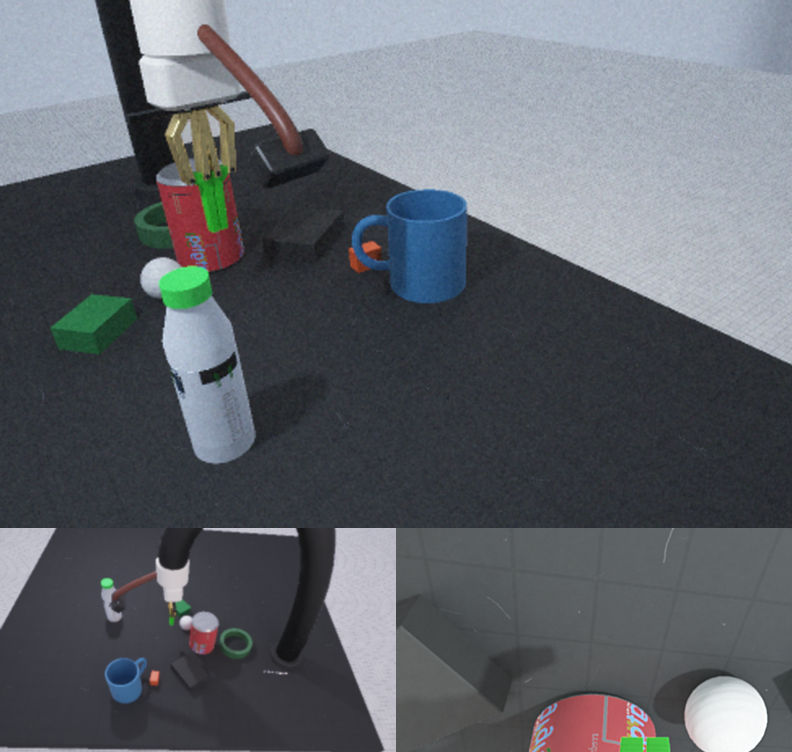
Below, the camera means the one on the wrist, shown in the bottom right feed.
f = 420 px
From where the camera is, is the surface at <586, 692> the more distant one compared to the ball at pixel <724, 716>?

Yep.

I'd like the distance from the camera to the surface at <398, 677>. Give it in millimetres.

207 mm.

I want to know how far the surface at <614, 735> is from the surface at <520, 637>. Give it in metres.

0.069 m.

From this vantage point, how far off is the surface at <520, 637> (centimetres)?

21.9 cm.

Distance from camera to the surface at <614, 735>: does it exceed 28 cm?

Nope.

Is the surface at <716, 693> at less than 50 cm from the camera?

Yep.

